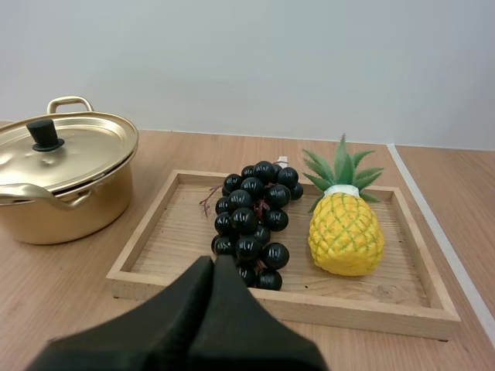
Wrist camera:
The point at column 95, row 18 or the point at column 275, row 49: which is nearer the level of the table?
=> the point at column 275, row 49
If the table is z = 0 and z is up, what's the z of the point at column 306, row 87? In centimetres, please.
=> 8.2 centimeters
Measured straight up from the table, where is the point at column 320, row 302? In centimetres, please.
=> 2.3 centimeters
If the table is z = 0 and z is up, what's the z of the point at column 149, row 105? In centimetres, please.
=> 4.4 centimeters
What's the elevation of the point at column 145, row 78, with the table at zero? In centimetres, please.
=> 8.7 centimeters
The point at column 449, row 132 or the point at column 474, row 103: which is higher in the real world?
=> the point at column 474, row 103
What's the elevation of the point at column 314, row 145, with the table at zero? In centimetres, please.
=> 0.0 centimeters
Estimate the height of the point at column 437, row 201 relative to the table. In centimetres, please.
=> 0.0 centimeters
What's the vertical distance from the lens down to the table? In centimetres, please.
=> 22.0 centimeters
